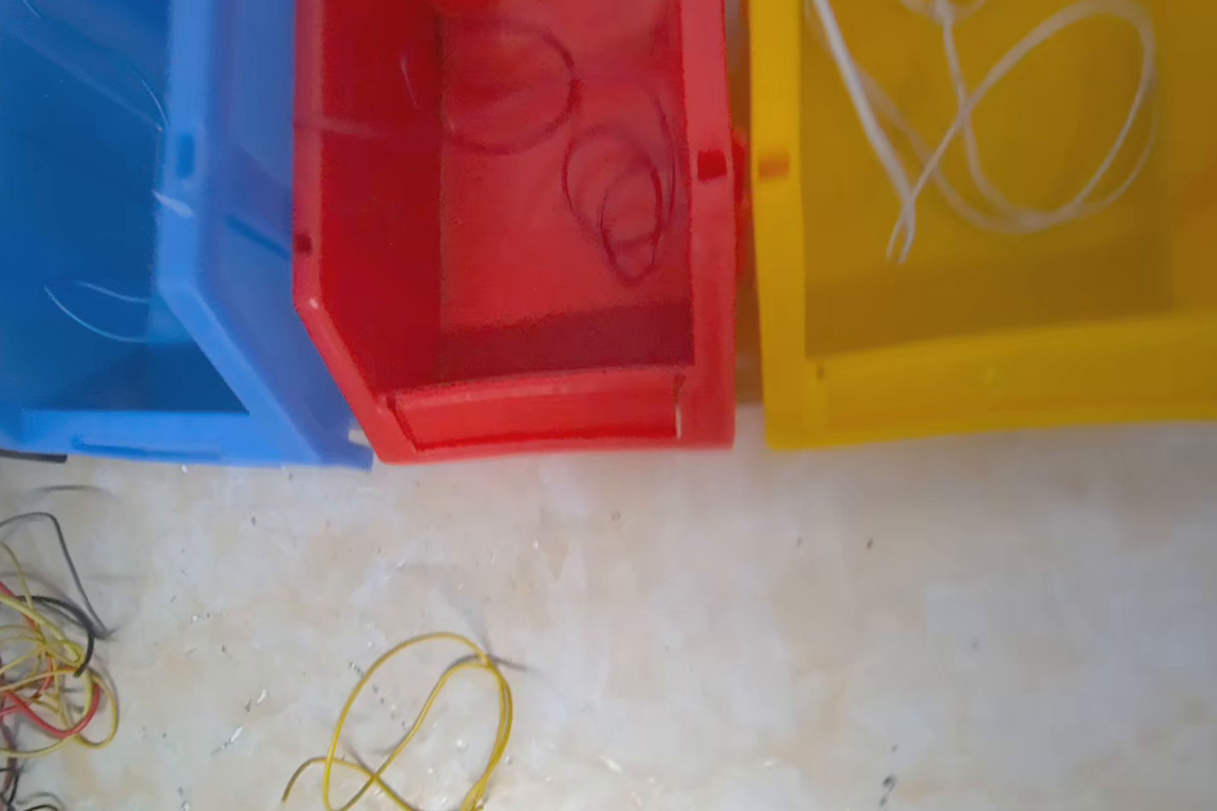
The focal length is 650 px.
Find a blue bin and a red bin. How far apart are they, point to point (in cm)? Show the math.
Blue bin: at (61, 279), depth ≈ 26.0 cm
Red bin: at (516, 210), depth ≈ 24.6 cm
Gap across the image ≈ 18.5 cm
Depth gap = 26.0 - 24.6 = 1.4 cm
Distance = √(gap across the image² + depth gap²) = √(18.5² + 1.4²) = 18.6 cm
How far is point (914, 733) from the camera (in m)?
0.200
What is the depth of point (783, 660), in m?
0.213
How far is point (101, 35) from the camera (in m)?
0.270
